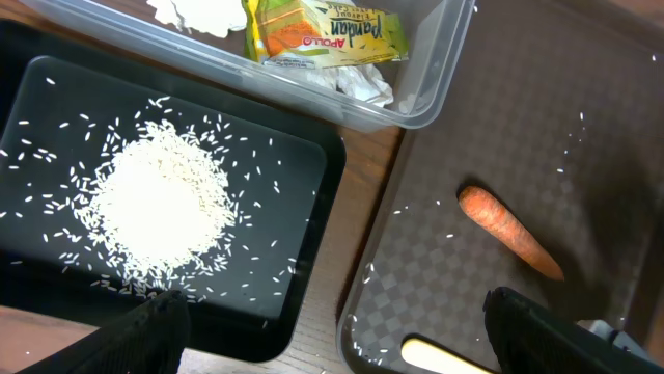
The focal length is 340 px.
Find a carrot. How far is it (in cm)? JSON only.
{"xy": [482, 208], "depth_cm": 30.1}
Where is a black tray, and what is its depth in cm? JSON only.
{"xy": [243, 327], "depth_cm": 28.5}
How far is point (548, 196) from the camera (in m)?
0.326
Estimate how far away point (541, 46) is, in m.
0.325
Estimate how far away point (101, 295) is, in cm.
26.8
